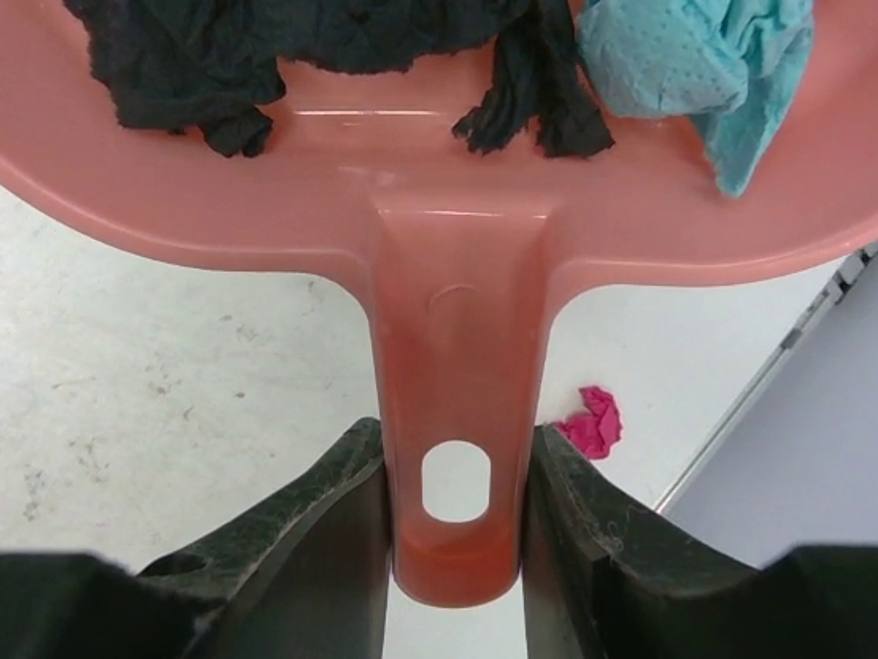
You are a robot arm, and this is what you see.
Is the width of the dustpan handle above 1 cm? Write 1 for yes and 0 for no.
1
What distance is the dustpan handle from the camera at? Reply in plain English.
I'd say 10.0 cm.
